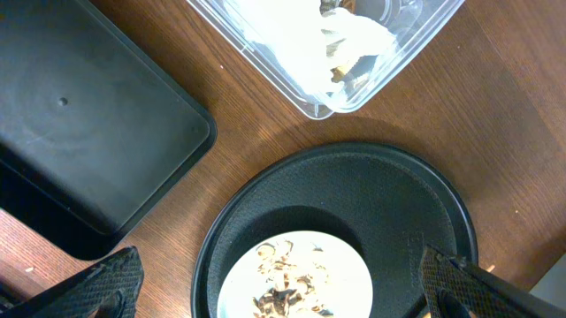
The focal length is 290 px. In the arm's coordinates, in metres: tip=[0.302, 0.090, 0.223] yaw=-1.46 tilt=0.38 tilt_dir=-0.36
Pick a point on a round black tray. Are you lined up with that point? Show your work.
Round black tray: pixel (356, 191)
Where the gripper would land: (246, 165)
Gap right in the image ~ 0.132 m
Gap up in the image ~ -0.034 m
Image right, in the arm's axes = (cos(yaw), sin(yaw)) = (cos(-1.46), sin(-1.46)) = (0.111, -0.994)
Image up, in the arm's axes = (-sin(yaw), cos(yaw)) = (0.994, 0.111)
Move = gap right * image right + gap up * image up = 0.132 * (0.111, -0.994) + (-0.034) * (0.994, 0.111) = (-0.019, -0.135) m
Goal = tip + move = (0.302, 0.090) + (-0.019, -0.135) = (0.283, -0.045) m
Length of the move = sqrt((-0.019)**2 + (-0.135)**2) = 0.136 m
Lined up (within 0.02 m)? 0.136 >= 0.02, so no
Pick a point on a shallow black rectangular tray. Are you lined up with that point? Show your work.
Shallow black rectangular tray: pixel (109, 132)
Where the gripper would land: (246, 165)
Gap right in the image ~ -0.140 m
Gap up in the image ~ 0.036 m
Image right, in the arm's axes = (cos(yaw), sin(yaw)) = (cos(-1.46), sin(-1.46)) = (0.111, -0.994)
Image up, in the arm's axes = (-sin(yaw), cos(yaw)) = (0.994, 0.111)
Move = gap right * image right + gap up * image up = -0.140 * (0.111, -0.994) + 0.036 * (0.994, 0.111) = (0.020, 0.143) m
Goal = tip + move = (0.302, 0.090) + (0.020, 0.143) = (0.322, 0.233) m
Length of the move = sqrt(0.020**2 + 0.143**2) = 0.144 m
Lined up (within 0.02 m)? 0.144 >= 0.02, so no
